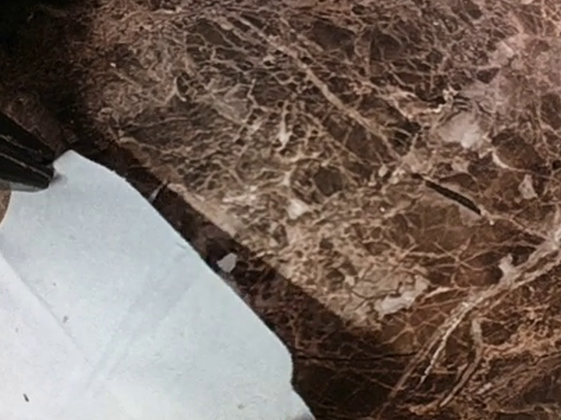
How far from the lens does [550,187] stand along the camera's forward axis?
11.9cm

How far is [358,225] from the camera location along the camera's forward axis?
12.9 centimetres

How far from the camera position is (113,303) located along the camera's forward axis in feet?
0.456

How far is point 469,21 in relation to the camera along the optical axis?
0.128 meters

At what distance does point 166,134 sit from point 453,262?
0.092 m

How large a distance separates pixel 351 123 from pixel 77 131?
0.090 meters

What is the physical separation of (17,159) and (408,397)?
0.127 metres

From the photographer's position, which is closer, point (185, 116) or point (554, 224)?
point (554, 224)

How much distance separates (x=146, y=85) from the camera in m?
0.146

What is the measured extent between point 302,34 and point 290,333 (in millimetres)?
88

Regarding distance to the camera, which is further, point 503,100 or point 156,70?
point 156,70

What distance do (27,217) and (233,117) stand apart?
3.12 inches

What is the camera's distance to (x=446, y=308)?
0.122 metres

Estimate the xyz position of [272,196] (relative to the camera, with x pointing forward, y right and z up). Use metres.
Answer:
(0.134, -0.002, 0.004)

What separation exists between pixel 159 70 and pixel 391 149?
0.077 meters

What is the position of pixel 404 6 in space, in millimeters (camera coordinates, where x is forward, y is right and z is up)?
(132, 37, 62)

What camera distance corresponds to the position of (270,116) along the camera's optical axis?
13.7cm

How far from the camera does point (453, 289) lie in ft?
0.400

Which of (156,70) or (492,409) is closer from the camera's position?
(492,409)

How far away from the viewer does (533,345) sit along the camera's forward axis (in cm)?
11.6

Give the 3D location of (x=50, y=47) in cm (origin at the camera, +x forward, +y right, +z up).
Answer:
(15.6, -8.5, 5.9)
